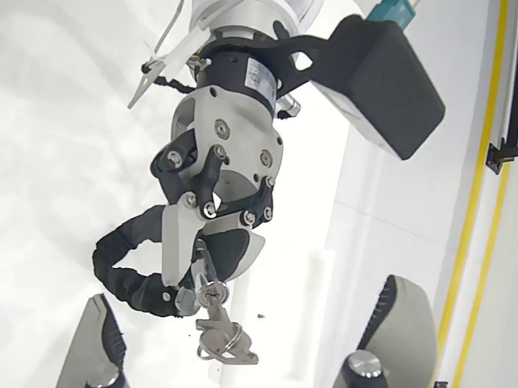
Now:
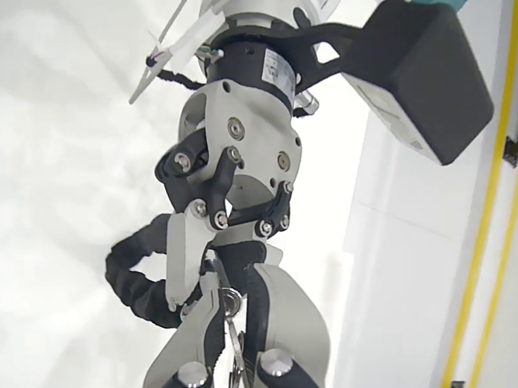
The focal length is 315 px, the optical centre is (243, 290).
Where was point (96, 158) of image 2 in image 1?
[87, 154]
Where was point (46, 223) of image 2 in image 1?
[37, 217]
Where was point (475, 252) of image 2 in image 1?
[458, 255]
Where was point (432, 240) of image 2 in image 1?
[417, 243]
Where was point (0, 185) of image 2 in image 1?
out of view
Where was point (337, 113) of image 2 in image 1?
[323, 117]
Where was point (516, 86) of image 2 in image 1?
[499, 96]
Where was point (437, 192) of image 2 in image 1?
[421, 197]
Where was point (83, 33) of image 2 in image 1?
[77, 33]
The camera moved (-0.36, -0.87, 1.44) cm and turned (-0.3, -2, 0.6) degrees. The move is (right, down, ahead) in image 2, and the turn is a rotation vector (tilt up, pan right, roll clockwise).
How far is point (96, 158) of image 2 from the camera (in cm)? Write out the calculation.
Same point in image 1: (87, 154)
Lens distortion: small
With the camera's turn undone = (87, 154) rotated by (0.3, 2, -0.6) degrees = (99, 156)
Parallax in x = 99 - 96 = 3 px, too small to triangulate
Depth by eye: about 38.5 cm
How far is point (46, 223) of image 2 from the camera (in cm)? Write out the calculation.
Same point in image 1: (37, 217)
Lens distortion: small
With the camera's turn undone = (37, 217) rotated by (0.3, 2, -0.6) degrees = (51, 219)
Parallax in x = 51 - 46 = 5 px, too small to triangulate
Depth by eye: about 37.4 cm
